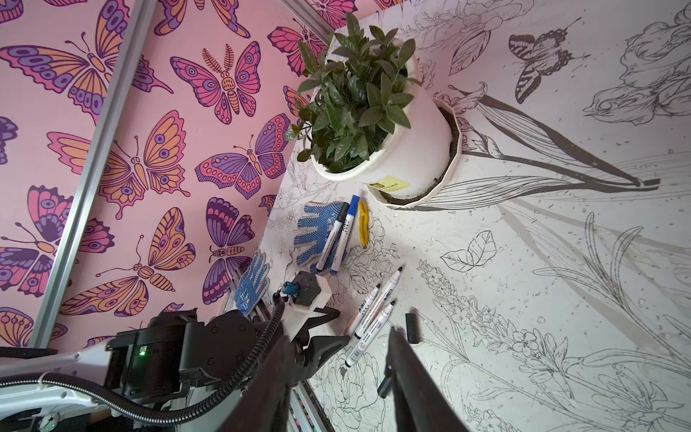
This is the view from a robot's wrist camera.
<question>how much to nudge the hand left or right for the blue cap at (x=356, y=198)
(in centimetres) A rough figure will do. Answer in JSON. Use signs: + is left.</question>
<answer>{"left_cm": -4}</answer>
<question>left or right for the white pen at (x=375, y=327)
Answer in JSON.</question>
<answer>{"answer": "right"}</answer>
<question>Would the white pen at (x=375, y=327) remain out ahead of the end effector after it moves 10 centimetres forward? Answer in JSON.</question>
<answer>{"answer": true}</answer>
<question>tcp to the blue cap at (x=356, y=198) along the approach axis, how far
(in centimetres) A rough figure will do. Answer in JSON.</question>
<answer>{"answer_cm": 34}</answer>
